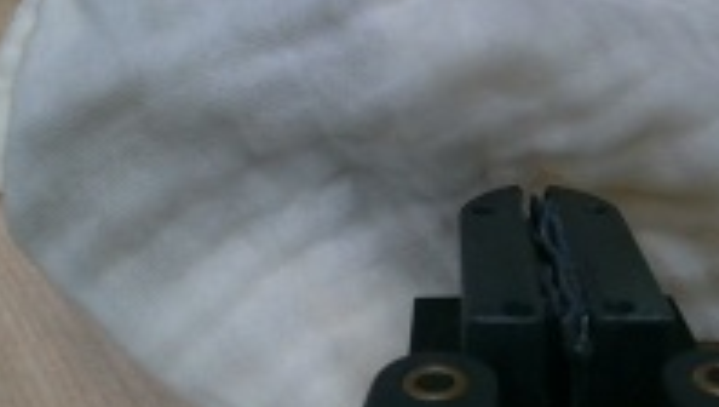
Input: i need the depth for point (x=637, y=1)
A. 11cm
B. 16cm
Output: A
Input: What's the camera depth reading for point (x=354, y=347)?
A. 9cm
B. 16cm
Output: A
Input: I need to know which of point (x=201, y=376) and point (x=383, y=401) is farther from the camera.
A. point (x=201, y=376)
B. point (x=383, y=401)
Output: A
